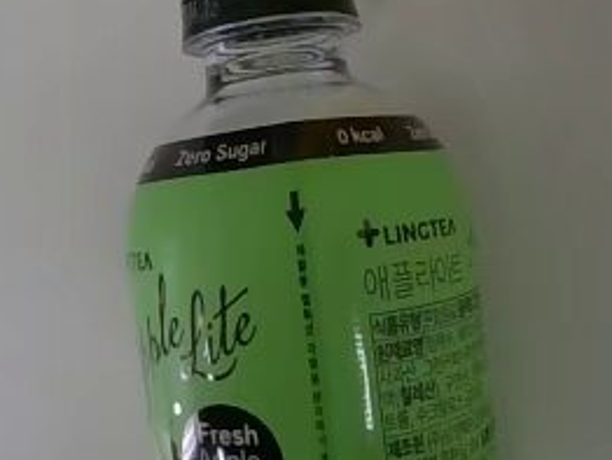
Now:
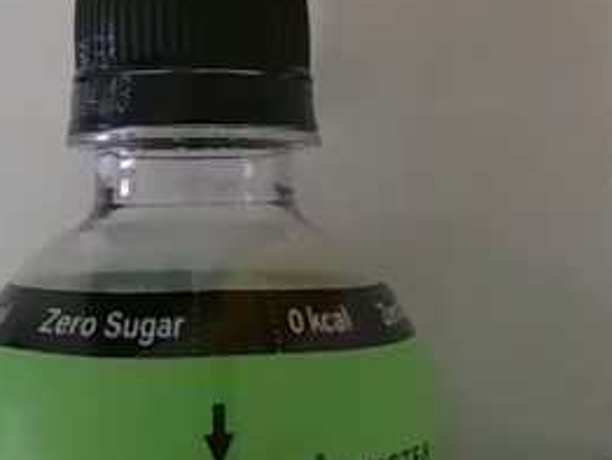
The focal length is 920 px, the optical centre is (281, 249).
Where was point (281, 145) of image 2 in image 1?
[330, 27]
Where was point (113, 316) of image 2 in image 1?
[221, 147]
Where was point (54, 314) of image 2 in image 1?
[184, 153]
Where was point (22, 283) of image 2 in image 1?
[163, 143]
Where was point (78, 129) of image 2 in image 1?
[188, 36]
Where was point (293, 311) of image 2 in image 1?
[340, 131]
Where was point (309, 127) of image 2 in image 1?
[349, 11]
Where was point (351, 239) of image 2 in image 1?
[407, 105]
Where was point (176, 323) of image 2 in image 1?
[261, 145]
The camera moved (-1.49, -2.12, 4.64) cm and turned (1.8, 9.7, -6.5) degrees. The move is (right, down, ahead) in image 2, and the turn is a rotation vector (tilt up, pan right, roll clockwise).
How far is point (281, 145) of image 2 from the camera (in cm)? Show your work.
Same point in image 1: (330, 27)
Lens distortion: small
Without the rotation = (330, 27) rotated by (-1.8, -9.7, 6.5) degrees = (197, 55)
Shift in y = 55 - 145 = -90 px
Pixels from centre = 55 - 249 = -194 px
Depth = (focal length * move down - pixels from centre * move ahead) / shift = (920 * (-2.12) - (-194) * 4.64) / (-90) = (-1950.4 - (-900.16)) / (-90) = -1050.24 / (-90) = 11.7 cm
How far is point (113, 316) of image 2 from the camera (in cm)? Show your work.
Same point in image 1: (221, 147)
Lens distortion: small
Without the rotation = (221, 147) rotated by (-1.8, -9.7, 6.5) degrees = (73, 159)
Shift in y = 159 - 316 = -157 px
Pixels from centre = 159 - 249 = -90 px
Depth = (focal length * move down - pixels from centre * move ahead) / shift = (920 * (-2.12) - (-90) * 4.64) / (-157) = (-1950.4 - (-417.6)) / (-157) = -1532.8 / (-157) = 9.8 cm
